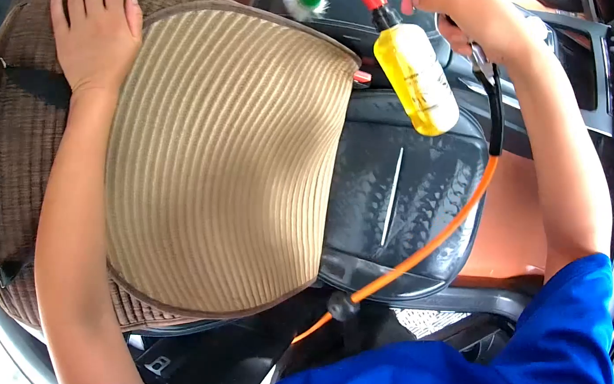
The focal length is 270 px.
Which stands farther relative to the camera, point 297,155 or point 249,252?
point 297,155

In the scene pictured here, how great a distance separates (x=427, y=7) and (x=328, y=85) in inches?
11.43

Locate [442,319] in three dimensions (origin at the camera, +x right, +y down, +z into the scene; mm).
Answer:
(784, 772, 1351)

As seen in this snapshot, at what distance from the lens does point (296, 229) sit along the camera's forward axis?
57.4 centimetres

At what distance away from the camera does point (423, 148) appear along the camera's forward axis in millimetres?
572

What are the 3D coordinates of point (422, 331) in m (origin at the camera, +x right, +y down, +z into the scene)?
(0.675, 0.863, 1.396)

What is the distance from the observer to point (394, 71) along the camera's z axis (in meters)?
0.291

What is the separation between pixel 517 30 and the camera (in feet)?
0.403

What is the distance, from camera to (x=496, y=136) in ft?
0.755

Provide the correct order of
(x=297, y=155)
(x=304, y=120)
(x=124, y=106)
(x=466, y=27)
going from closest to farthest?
(x=466, y=27) → (x=124, y=106) → (x=304, y=120) → (x=297, y=155)

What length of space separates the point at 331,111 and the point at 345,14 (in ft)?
0.608

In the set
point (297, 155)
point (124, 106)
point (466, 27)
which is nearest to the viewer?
point (466, 27)

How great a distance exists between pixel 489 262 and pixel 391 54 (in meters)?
1.026

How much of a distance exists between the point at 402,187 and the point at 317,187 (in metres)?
0.196

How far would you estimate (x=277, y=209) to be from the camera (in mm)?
540

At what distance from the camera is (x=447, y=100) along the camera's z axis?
0.989 ft

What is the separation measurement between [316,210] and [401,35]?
0.421m

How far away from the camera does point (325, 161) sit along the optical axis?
58.7 centimetres

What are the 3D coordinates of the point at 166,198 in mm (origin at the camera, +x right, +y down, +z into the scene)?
(-205, 10, 360)

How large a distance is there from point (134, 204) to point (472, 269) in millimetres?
1160

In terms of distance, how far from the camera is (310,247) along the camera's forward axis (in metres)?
0.603

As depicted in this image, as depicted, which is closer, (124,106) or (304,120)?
(124,106)
